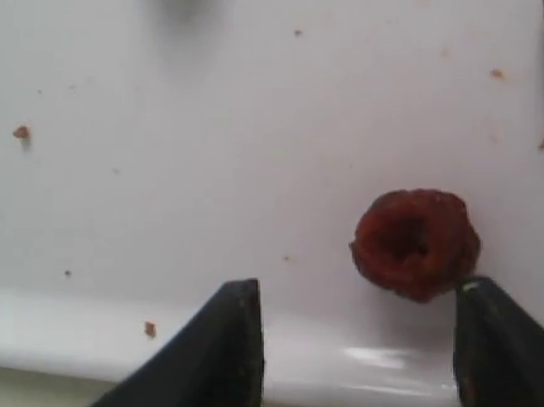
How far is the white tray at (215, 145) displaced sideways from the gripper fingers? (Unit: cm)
3.7 cm left.
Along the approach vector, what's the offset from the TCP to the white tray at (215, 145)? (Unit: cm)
5.3 cm.
